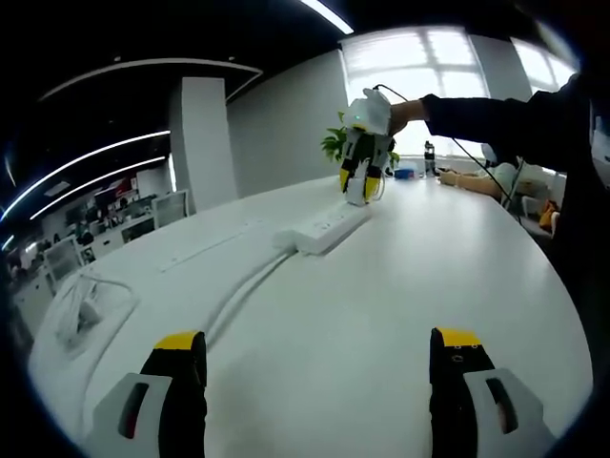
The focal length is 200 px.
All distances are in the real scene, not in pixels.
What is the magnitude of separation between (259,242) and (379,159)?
0.264 m

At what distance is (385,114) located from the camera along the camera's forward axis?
0.262m

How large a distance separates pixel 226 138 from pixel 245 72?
1287 mm

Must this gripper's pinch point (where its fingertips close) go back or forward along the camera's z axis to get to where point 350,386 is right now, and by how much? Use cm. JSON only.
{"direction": "back", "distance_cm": 2.9}

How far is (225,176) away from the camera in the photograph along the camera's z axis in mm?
2643

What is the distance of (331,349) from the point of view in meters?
0.126

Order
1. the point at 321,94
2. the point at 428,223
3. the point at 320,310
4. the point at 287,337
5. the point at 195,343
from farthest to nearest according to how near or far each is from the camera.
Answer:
the point at 321,94 > the point at 428,223 > the point at 320,310 > the point at 287,337 > the point at 195,343

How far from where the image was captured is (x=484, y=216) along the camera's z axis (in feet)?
1.082

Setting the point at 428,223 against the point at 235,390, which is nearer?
the point at 235,390

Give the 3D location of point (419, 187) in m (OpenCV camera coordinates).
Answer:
(0.424, -0.209, 0.711)

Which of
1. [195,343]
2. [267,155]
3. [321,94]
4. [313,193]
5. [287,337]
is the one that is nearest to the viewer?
[195,343]

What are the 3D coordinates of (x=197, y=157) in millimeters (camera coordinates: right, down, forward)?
(-1555, -1097, 2223)

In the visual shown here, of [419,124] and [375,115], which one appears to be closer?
[375,115]

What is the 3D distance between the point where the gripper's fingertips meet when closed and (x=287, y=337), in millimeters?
34

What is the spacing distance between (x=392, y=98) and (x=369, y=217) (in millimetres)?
2244

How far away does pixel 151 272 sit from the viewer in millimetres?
275

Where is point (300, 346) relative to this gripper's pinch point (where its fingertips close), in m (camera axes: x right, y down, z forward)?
(-0.007, 0.026, 0.007)

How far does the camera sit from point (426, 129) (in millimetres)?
1737

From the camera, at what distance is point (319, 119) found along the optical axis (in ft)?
7.555

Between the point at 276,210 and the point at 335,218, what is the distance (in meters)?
0.292

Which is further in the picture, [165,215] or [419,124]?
[419,124]

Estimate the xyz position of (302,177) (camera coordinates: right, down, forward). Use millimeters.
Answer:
(-159, -872, 2757)

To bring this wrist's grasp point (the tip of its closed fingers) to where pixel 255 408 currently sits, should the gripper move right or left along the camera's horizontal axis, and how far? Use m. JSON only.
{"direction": "left", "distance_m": 0.031}

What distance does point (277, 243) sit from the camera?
31.0 centimetres

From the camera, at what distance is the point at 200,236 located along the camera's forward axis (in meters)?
0.440

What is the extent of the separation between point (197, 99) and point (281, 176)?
1.809m

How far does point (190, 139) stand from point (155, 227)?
4.571 feet
